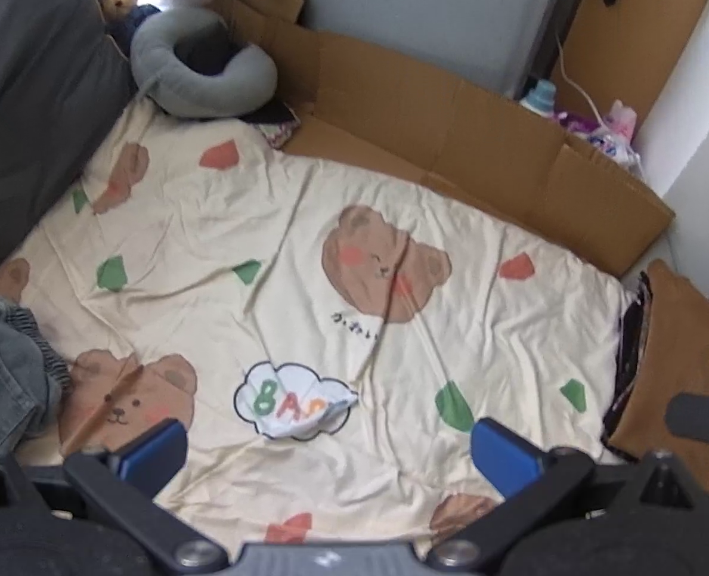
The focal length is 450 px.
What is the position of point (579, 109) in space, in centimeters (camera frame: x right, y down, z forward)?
(47.8, -38.1, 77.1)

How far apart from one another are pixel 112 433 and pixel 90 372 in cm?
9.6

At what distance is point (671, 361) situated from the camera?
506 millimetres

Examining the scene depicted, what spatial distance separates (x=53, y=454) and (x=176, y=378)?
0.196 metres

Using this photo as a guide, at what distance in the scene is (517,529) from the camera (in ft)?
0.198

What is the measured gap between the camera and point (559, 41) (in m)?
0.757

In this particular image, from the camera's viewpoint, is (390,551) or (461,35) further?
(461,35)

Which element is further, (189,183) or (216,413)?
(189,183)

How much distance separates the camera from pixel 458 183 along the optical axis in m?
0.823

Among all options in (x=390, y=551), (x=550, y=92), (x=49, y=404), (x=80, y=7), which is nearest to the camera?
(x=390, y=551)

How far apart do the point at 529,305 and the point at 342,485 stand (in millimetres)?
410

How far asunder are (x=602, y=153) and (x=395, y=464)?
0.600 m

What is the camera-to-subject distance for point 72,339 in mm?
510

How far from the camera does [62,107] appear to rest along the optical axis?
21.62 inches

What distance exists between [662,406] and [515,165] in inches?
18.65

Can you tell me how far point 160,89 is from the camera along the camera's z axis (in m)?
0.629

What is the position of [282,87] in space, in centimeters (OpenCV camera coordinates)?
(-15.0, -43.7, 85.9)

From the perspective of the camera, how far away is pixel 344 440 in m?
0.498

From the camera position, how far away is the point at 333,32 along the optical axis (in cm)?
71.6

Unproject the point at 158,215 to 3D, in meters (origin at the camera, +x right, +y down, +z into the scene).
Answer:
(-0.311, -0.120, 0.637)

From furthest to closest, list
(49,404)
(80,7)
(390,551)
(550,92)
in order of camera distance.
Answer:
(550,92) > (80,7) > (49,404) > (390,551)

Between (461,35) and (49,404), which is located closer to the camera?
(49,404)

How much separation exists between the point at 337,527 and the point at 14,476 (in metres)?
0.443
